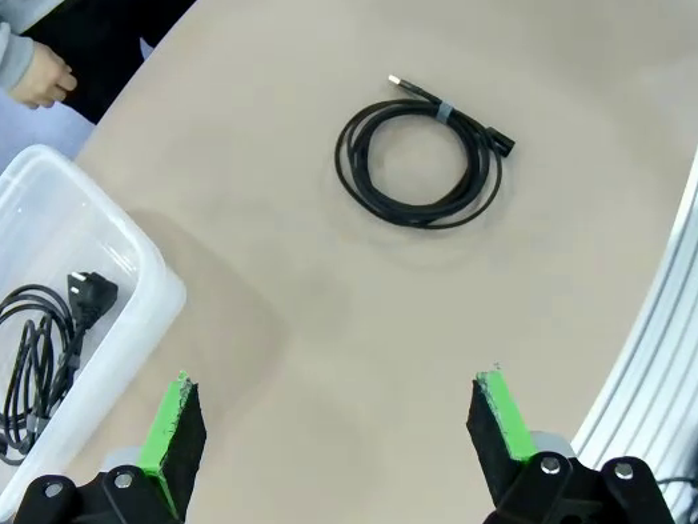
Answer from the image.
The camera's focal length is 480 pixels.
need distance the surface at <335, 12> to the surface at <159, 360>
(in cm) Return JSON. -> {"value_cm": 41.4}
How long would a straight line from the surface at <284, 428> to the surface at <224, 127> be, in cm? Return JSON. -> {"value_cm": 30.3}
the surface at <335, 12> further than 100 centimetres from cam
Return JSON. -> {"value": false}
